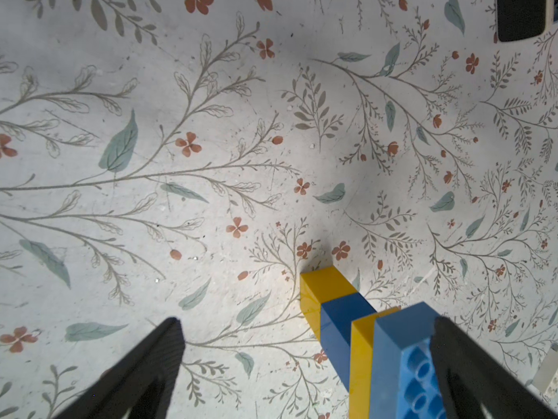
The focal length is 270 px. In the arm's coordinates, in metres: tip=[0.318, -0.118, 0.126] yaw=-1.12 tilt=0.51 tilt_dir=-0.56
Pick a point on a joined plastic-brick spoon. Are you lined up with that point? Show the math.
Joined plastic-brick spoon: pixel (341, 325)
Spot straight below the gripper: (238, 222)
Gap right in the picture ≈ 0.050 m
Gap up in the picture ≈ -0.053 m
Picture right, in the arm's axes = (cos(yaw), sin(yaw)) = (cos(-1.12), sin(-1.12)) = (0.436, -0.900)
Picture up, in the arm's axes = (-sin(yaw), cos(yaw)) = (0.900, 0.436)
Move = gap right × picture right + gap up × picture up = 0.050 × (0.436, -0.900) + (-0.053) × (0.900, 0.436) = (-0.026, -0.068) m
Goal = tip + move = (0.318, -0.118) + (-0.026, -0.068) = (0.292, -0.186) m
Length of the move = √((-0.026)² + (-0.068)²) = 0.073 m
Lined up (within 0.02 m)? 0.073 ≥ 0.02, so no
